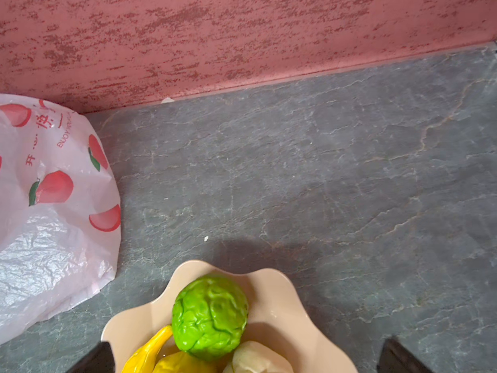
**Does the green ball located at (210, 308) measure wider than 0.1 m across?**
No.

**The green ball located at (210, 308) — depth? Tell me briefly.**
The camera is 0.227 m from the green ball located at (210, 308).

